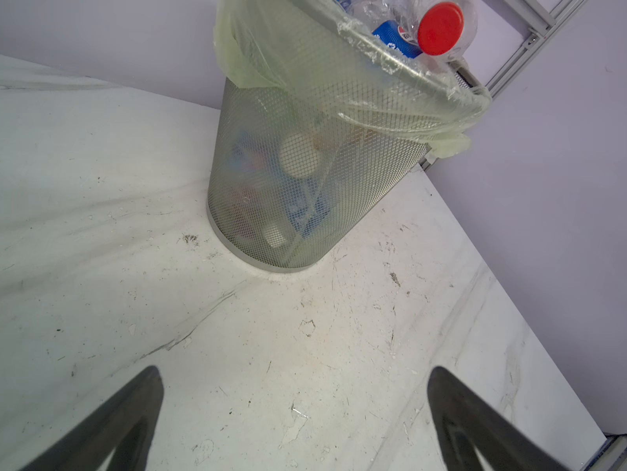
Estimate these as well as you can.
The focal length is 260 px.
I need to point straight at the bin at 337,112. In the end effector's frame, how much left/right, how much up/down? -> right: 2.8 cm, up: 7.4 cm
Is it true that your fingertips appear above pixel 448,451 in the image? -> yes
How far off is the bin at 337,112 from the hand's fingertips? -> 16.9 cm
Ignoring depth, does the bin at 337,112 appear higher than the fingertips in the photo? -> yes
